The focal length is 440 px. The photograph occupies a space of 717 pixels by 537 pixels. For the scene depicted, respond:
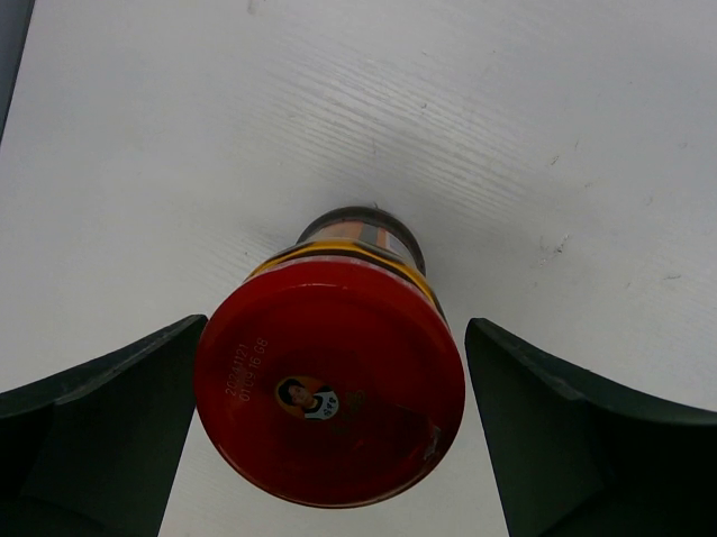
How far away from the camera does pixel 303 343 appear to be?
10.0 centimetres

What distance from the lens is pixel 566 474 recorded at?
0.081m

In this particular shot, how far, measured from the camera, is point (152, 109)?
22.3 cm

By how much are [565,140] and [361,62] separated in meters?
0.107

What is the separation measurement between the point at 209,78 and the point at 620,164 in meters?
0.208

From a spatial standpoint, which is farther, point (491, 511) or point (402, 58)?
point (491, 511)

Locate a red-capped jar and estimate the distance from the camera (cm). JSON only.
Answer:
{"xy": [330, 392], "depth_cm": 10.3}

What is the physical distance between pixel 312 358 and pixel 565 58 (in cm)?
19.4

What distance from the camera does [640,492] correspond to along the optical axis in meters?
0.062

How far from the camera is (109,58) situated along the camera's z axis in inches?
8.60

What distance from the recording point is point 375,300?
3.81 inches

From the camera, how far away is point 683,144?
0.213 metres

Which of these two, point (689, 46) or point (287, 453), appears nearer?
point (287, 453)

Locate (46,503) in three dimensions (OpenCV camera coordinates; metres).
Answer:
(-0.052, 0.039, 0.071)

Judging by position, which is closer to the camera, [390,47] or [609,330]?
[390,47]

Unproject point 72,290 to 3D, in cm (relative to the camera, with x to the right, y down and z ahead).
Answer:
(-16.3, 1.3, 24.6)

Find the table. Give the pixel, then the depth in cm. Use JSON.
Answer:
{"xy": [505, 135], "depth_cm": 21.7}

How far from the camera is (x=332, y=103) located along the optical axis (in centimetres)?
21.8

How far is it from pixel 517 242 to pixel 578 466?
164 millimetres
